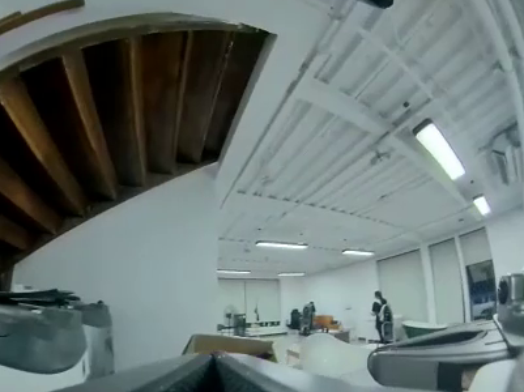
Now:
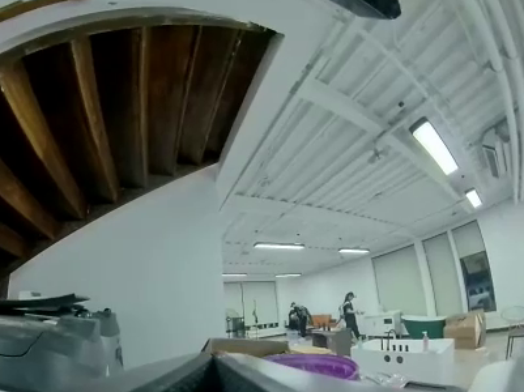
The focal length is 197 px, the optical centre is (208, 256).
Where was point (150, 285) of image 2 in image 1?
[146, 280]
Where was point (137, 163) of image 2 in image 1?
[135, 163]
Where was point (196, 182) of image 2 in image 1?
[195, 180]
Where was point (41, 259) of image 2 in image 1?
[44, 252]
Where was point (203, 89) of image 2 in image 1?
[198, 91]
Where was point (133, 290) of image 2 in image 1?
[130, 284]
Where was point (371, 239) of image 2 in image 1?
[377, 242]
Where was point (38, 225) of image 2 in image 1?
[40, 221]
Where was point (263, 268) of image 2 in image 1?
[265, 266]
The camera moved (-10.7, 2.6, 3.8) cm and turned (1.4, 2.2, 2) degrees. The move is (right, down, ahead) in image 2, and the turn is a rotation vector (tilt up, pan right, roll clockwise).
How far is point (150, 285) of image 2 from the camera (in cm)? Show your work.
In image 1: (146, 280)
Lens distortion: small
Corrected for the turn = (146, 280) rotated by (-1.4, -2.2, -2) degrees = (138, 288)
Parallax in x = 138 - 150 = -12 px
Pixels from centre = 138 - 208 = -70 px
Depth = (focal length × move right - pixels from centre × move ahead) / parallax = (197 × (-10.7) - (-70) × 3.8) / (-12) = (-2107.9 - (-266)) / (-12) = -1841.9 / (-12) = 153.5 cm
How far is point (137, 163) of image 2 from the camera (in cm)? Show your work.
In image 1: (135, 163)
Lens distortion: too large to triangulate
Depth by eye ≈ 126.0 cm
